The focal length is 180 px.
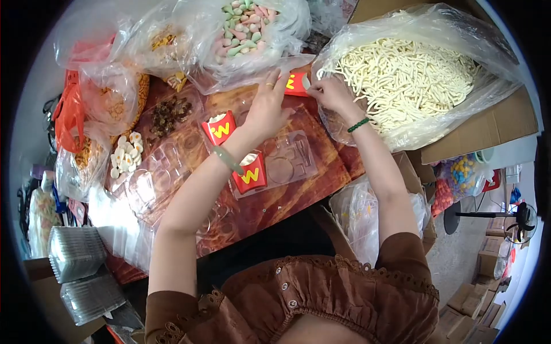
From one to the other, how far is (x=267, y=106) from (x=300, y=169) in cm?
17.4

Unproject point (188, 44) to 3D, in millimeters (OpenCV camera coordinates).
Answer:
(-211, -305, 280)

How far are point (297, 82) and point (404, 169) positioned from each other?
0.63 metres

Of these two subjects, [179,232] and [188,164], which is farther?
[188,164]

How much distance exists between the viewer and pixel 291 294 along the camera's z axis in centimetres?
19.7

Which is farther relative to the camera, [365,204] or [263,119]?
[365,204]

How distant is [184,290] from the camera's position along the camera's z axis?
0.17 m

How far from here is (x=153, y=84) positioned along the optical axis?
0.40 metres

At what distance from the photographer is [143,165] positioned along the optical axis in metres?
0.37

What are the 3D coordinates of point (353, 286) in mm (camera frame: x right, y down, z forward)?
(96, 143, 180)

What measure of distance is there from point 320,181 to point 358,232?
0.40 m

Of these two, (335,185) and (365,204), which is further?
(365,204)

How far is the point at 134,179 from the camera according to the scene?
0.37 meters

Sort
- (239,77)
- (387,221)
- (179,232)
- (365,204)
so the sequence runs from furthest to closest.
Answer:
(365,204)
(239,77)
(387,221)
(179,232)

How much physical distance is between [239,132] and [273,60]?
0.897 ft

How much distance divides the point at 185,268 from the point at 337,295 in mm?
214

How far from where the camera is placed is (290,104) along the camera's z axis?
0.44m

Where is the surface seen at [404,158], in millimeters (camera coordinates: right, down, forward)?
(568, -81, 654)

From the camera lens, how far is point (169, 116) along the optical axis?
0.39 meters

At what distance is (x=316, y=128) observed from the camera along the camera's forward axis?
1.402 ft

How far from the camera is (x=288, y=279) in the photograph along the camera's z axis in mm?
221

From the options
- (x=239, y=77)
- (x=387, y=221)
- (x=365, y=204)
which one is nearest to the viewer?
(x=387, y=221)

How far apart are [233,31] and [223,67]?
17.9 centimetres
